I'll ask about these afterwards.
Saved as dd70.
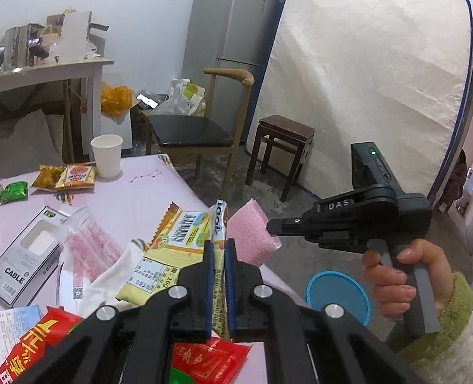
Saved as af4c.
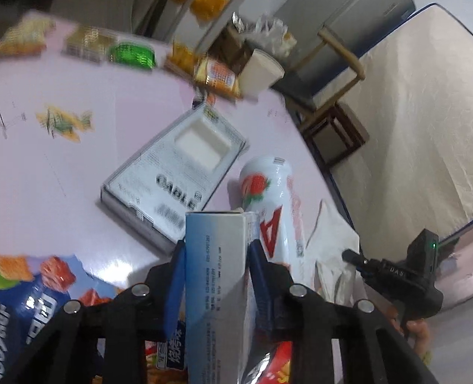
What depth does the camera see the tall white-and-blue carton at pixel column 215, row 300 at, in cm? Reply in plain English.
It's 10.1 cm away.
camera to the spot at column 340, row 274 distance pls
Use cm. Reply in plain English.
Roughly 33.4 cm.
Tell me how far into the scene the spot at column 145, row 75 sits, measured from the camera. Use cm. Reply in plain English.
It's about 28.8 cm away.
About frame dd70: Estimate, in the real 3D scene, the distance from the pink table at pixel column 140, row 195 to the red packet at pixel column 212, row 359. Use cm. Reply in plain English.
Close to 33.9 cm.
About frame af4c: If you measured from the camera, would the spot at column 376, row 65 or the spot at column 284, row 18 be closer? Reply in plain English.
The nearer one is the spot at column 376, row 65.
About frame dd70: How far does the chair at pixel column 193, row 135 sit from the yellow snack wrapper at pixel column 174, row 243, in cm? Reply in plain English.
About 85.3 cm.
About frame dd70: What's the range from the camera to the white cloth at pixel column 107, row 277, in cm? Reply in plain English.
Somewhere near 20.0 cm.
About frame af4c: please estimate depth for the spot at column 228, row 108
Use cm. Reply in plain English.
Depth: 37.0 cm.
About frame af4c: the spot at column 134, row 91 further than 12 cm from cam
Yes
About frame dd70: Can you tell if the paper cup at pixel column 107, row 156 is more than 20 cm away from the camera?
Yes
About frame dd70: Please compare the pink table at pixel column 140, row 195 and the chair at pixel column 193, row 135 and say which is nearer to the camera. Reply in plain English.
It's the pink table.
